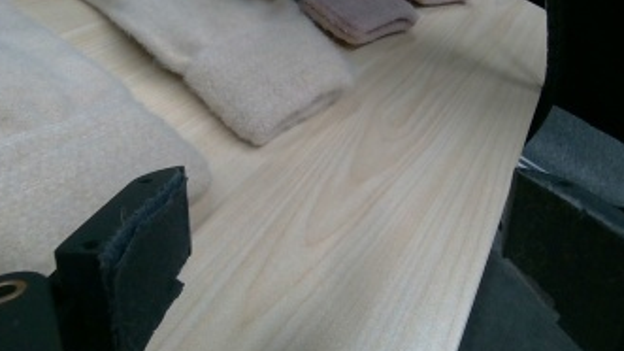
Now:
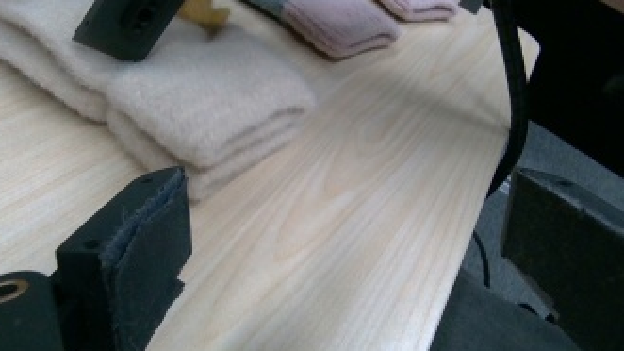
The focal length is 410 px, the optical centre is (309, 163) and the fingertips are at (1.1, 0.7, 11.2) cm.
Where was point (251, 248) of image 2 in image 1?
[282, 234]
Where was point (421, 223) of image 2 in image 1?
[449, 205]
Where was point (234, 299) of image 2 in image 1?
[268, 284]
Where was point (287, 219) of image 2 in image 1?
[316, 205]
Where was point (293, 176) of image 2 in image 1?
[319, 162]
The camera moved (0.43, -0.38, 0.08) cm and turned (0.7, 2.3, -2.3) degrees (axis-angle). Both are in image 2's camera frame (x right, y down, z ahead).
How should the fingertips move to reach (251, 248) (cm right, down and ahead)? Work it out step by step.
Same point in image 1: (282, 234)
Lens distortion: small
Without the rotation = (282, 234) rotated by (-0.7, -2.3, 2.3) degrees = (262, 238)
Shift in x = 262 - 251 = 11 px
Pixels from centre = 262 - 309 = -47 px
Depth = (focal length × move right - pixels from centre × move ahead) / shift = (410 × 0.43 - (-47) × 0.08) / 11 = (176.3 - (-3.76)) / 11 = 180.06 / 11 = 16.4 cm
Right of the camera = (x - centre x) × depth / focal length = (251 - 309) × 16.4 / 410 = -2.3 cm
Down from the camera = (y - centre y) × depth / focal length = (248 - 163) × 16.4 / 410 = 3.4 cm
From the fingertips = (right, down, depth) - fingertips = (-2.3, 3.4, 16.4) - (1.1, 0.7, 11.2) = (-3.4, 2.7, 5.2) cm
Between the fingers? no
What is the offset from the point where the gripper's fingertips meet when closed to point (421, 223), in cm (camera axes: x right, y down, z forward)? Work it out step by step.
Same point in image 1: (449, 205)
Lens distortion: small
Without the rotation = (449, 205) rotated by (-0.7, -2.3, 2.3) degrees = (429, 215)
Shift in x = 429 - 421 = 8 px, too small to triangulate
Depth by eye ≈ 19.8 cm
Right of the camera = (x - centre x) × depth / focal length = (421 - 309) × 19.8 / 410 = 5.4 cm
Down from the camera = (y - centre y) × depth / focal length = (223 - 163) × 19.8 / 410 = 2.9 cm
From the fingertips = (right, down, depth) - fingertips = (5.4, 2.9, 19.8) - (1.1, 0.7, 11.2) = (4.3, 2.2, 8.6) cm
Between the fingers? no
